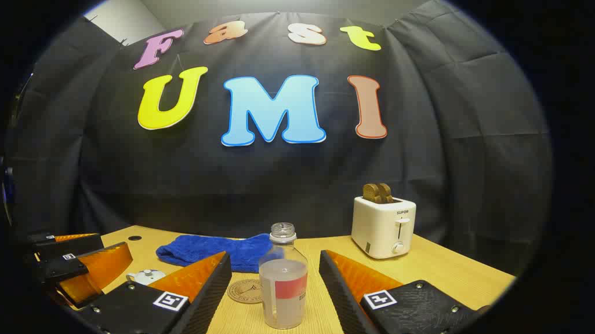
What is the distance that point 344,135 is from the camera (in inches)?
24.34

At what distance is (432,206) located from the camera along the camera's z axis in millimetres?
618

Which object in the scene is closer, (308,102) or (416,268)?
(416,268)

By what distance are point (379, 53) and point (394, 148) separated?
554 millimetres

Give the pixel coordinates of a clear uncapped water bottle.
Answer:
(283, 278)

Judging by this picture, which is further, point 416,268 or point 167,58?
point 167,58

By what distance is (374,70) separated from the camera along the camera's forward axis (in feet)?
2.196

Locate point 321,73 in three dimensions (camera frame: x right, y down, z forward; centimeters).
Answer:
(10.6, -41.7, 64.5)

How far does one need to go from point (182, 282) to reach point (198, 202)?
557 mm

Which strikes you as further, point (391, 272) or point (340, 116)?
point (340, 116)

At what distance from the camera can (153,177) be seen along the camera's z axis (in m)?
0.549

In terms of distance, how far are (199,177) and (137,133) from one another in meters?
0.378

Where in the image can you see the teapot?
[146, 276]

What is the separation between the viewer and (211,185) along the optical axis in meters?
0.564

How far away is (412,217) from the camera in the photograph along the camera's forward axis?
1.175 feet

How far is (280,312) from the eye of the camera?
6.12 inches

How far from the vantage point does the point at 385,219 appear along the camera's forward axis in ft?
1.191

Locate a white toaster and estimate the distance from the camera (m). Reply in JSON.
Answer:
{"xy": [383, 227], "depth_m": 0.364}

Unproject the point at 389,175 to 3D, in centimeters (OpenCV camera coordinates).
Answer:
(33.9, 3.2, 62.2)

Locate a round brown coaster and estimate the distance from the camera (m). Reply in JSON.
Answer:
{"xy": [245, 290], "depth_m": 0.260}

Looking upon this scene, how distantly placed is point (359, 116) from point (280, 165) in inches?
13.84
